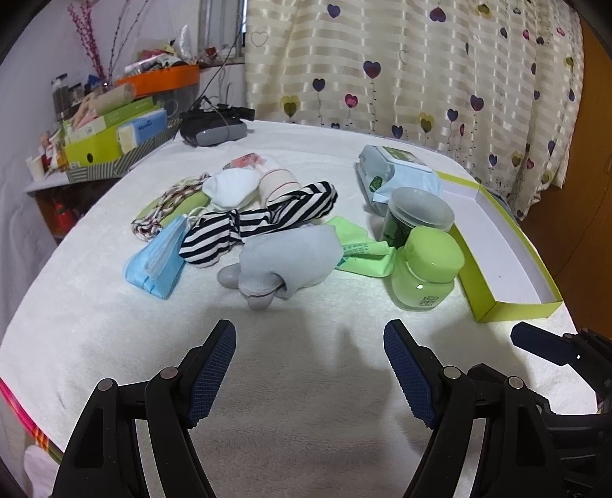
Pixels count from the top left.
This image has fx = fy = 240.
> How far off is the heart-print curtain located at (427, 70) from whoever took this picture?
56.5 centimeters from the camera.
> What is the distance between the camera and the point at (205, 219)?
I'd estimate 22.7 centimeters.
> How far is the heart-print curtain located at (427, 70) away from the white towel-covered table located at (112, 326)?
It comes to 96.2 centimeters.
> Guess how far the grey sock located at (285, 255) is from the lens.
17.2 centimeters.
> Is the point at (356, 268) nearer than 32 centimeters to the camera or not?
yes
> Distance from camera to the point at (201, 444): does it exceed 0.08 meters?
yes
